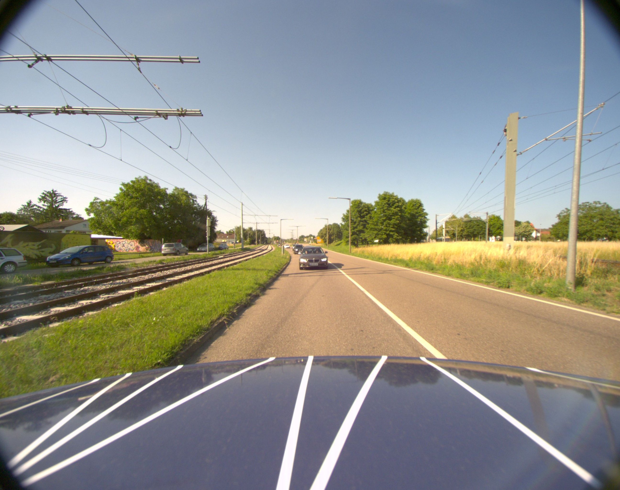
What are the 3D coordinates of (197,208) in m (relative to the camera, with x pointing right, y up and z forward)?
(-21.92, 7.48, 41.97)

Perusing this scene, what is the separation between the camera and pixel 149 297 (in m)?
6.81

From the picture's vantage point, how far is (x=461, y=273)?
909 centimetres

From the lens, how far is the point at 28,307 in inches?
238

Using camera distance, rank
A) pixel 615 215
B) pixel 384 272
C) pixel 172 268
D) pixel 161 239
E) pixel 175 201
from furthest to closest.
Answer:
pixel 615 215
pixel 175 201
pixel 161 239
pixel 172 268
pixel 384 272

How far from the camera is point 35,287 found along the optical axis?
856 centimetres

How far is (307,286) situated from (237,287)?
8.45ft

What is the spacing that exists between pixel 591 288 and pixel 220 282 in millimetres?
10344

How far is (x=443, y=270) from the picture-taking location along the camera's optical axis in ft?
34.4

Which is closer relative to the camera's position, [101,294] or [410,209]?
[101,294]

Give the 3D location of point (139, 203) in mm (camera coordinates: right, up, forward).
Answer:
(-27816, 7122, 35203)

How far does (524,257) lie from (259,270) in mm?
12240

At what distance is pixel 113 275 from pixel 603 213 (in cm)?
9099

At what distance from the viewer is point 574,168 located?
17.6ft

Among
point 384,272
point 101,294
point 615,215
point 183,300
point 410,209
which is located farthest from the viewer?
point 615,215

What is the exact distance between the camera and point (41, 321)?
4994 mm

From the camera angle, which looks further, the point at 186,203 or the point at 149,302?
the point at 186,203

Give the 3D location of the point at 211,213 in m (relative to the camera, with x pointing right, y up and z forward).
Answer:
(-22.29, 7.60, 48.59)

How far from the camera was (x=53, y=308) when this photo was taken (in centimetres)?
564

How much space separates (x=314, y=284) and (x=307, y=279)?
53.0 inches

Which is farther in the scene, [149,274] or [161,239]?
[161,239]

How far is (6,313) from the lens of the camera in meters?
5.46

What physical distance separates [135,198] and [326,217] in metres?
43.8
